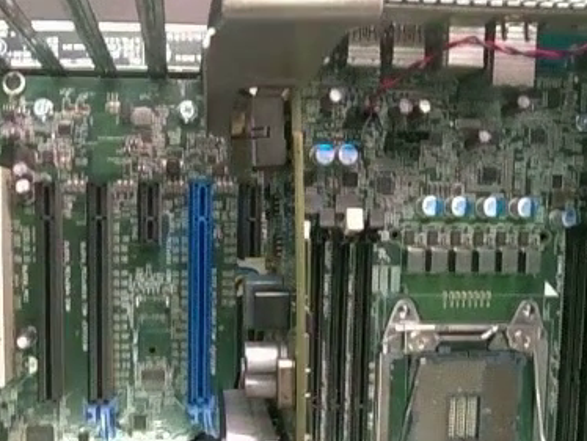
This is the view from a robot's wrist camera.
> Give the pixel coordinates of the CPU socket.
(468, 407)
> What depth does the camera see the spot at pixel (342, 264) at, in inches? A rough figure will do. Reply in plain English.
10 inches from the camera.
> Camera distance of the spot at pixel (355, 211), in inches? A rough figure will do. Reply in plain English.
10 inches or so.
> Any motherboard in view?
yes
